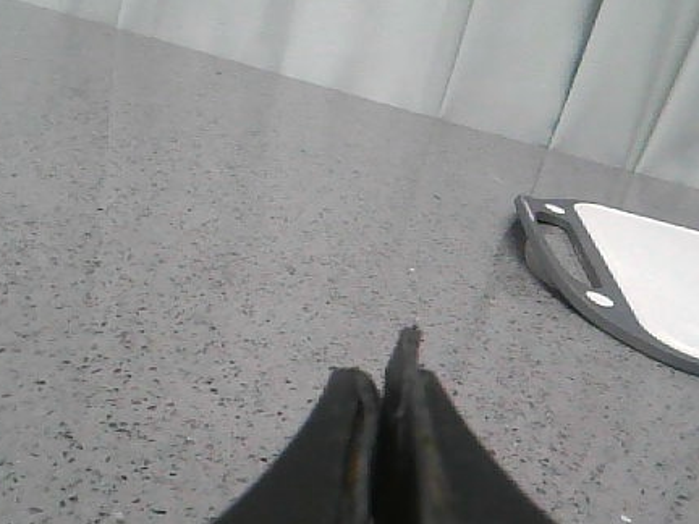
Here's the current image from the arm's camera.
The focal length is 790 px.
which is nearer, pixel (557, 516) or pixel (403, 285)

pixel (557, 516)

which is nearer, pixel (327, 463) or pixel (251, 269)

pixel (327, 463)

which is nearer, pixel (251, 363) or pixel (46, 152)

pixel (251, 363)

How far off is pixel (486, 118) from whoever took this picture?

~771 mm

